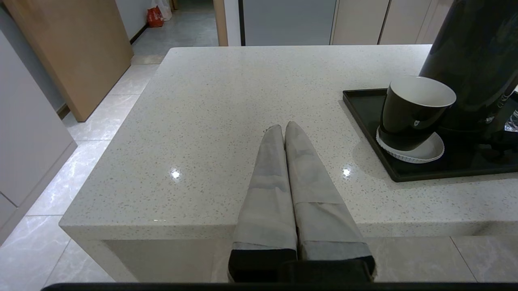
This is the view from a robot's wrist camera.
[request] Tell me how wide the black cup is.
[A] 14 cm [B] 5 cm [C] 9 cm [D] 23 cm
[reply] [C]
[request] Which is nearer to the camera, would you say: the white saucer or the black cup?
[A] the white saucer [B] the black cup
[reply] [B]
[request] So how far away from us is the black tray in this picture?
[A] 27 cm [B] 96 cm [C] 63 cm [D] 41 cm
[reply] [D]
